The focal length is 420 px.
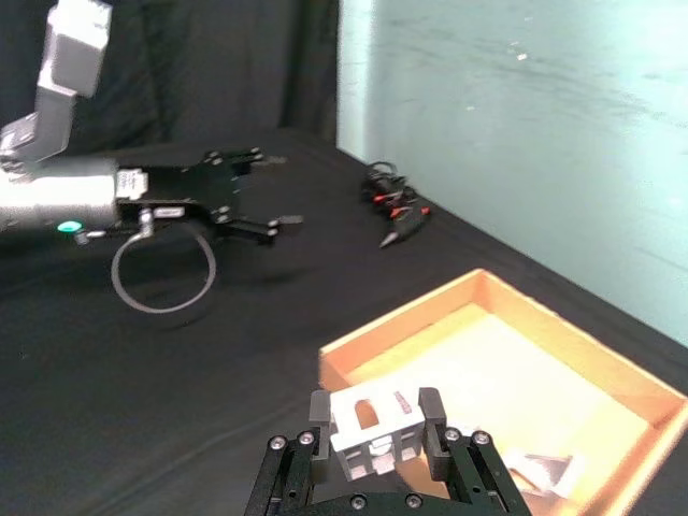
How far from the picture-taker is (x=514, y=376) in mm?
368

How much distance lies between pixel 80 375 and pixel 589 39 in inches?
31.56

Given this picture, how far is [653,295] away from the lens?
0.682m

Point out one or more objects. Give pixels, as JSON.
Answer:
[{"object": "angle iron", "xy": [374, 433]}]

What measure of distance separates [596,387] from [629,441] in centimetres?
5.0

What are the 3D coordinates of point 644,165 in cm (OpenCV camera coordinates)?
(45.9, -14.4, 63.9)

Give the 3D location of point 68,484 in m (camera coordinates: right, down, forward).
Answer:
(-0.175, 0.144, 0.268)

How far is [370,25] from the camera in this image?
1.029 metres

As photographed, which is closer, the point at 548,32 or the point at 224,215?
the point at 224,215

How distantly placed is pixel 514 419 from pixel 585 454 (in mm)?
52

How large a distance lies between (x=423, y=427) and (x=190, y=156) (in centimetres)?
69.2

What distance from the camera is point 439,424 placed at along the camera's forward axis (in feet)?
0.478

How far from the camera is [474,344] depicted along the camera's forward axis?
39.7 cm

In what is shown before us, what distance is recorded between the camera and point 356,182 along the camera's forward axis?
673 millimetres

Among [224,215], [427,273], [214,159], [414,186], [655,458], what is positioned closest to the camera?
[655,458]

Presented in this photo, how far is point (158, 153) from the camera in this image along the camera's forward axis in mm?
742

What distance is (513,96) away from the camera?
2.566ft

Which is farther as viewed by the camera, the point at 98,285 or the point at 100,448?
the point at 98,285
